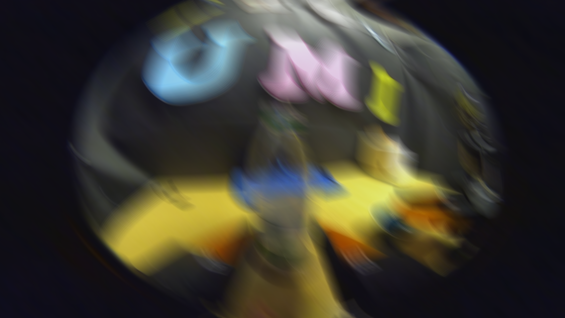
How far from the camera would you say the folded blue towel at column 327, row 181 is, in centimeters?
Around 45.6 cm.

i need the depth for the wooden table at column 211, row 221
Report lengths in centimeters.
I'd estimate 25.6 cm.

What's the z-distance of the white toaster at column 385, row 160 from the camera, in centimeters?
About 50.3 cm.

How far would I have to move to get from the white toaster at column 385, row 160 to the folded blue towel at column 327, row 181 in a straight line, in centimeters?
30.6 cm

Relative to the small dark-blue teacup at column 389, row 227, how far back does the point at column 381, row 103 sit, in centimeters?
Roughly 38.2 cm.

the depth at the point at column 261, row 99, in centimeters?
Close to 37.6 cm.

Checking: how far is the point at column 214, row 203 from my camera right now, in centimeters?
Around 32.8 cm.

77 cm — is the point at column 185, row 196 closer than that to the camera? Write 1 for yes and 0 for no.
1

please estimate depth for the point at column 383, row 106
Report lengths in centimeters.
Roughly 55.3 cm from the viewpoint.

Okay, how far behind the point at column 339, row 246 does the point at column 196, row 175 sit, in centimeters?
Around 31.9 cm, I think.

